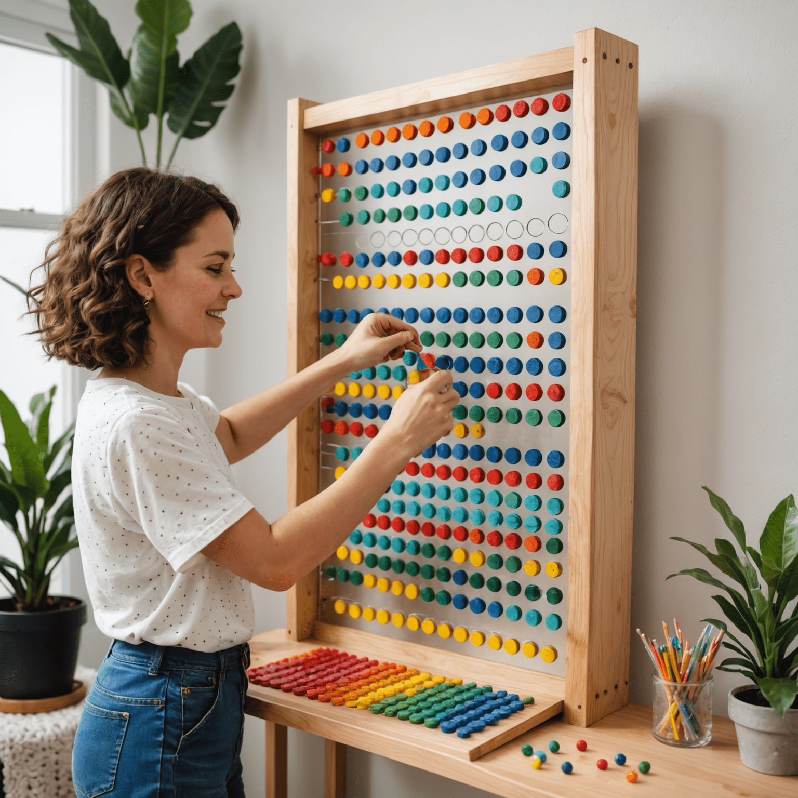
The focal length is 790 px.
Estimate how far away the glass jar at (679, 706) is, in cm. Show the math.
Opposite edges: (681, 683), (681, 747)
True size ~ 10.1 cm
Apparent size = 747 - 683 = 64 px
Distance = focal length * true size / apparent size = 790 * 10.1 / 64 = 124.7 cm
